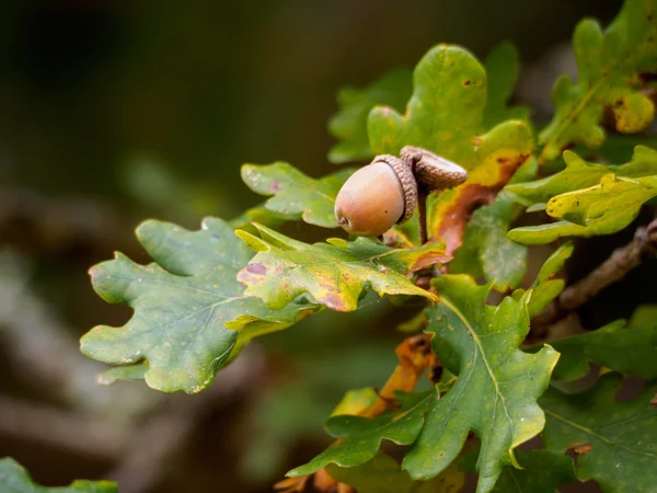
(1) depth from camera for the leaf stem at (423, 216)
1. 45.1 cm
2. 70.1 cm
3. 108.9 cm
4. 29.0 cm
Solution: 4.
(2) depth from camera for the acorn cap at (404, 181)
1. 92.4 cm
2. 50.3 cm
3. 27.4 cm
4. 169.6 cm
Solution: 3.
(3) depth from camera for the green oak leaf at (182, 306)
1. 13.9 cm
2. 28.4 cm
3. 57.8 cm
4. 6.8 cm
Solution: 2.
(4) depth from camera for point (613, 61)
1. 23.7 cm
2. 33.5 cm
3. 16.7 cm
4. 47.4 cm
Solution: 2.
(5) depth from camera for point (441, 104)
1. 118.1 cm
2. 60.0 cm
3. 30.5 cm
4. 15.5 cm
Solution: 3.
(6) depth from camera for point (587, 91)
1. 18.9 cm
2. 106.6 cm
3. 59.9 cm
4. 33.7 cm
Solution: 4.
